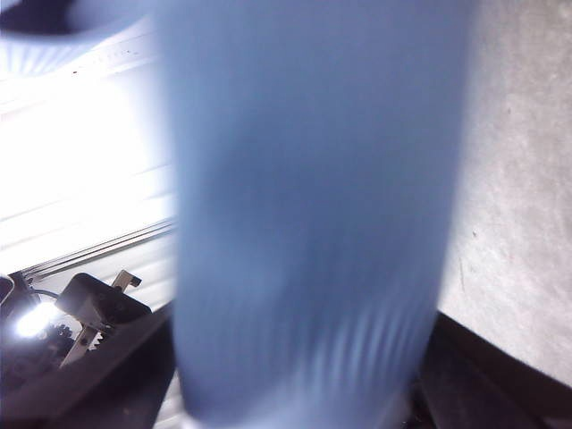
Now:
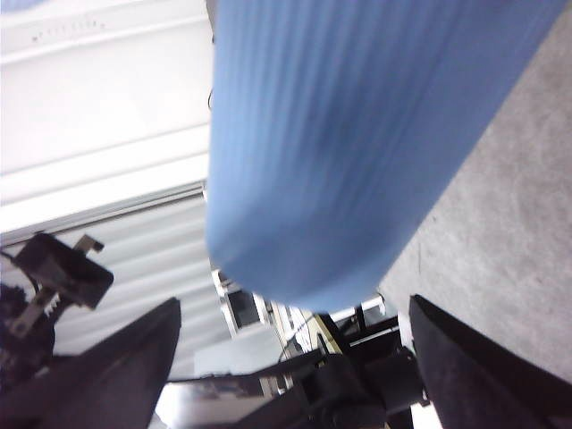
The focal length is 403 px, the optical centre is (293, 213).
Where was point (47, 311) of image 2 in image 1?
[91, 349]
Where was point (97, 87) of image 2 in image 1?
[136, 112]
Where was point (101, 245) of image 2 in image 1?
[138, 279]
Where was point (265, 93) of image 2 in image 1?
moved
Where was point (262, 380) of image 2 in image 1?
hidden
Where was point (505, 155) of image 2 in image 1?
[544, 170]
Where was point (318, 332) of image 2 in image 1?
hidden
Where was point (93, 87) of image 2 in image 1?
[132, 113]
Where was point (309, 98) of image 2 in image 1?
moved
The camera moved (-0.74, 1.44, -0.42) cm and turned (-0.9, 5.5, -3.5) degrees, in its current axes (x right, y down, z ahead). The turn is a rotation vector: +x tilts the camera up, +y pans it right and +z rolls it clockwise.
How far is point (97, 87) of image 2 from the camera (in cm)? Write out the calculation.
In image 1: (136, 112)
Lens distortion: small
Corrected for the turn = (136, 112) rotated by (0.9, -5.5, 3.5) degrees = (96, 90)
Parallax in y = 90 - 87 = 3 px, too small to triangulate
Estimated depth ~ 179.6 cm
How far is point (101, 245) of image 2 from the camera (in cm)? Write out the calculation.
In image 1: (138, 279)
Lens distortion: small
Corrected for the turn = (138, 279) rotated by (0.9, -5.5, 3.5) degrees = (88, 264)
Parallax in y = 264 - 245 = 19 px
Pixels from centre = 264 - 213 = 51 px
Depth = (focal length * move down - pixels from centre * move ahead) / parallax = (403 * 1.44 - 51 * (-0.42)) / 19 = (580.32 - (-21.42)) / 19 = 601.74 / 19 = 31.7 cm
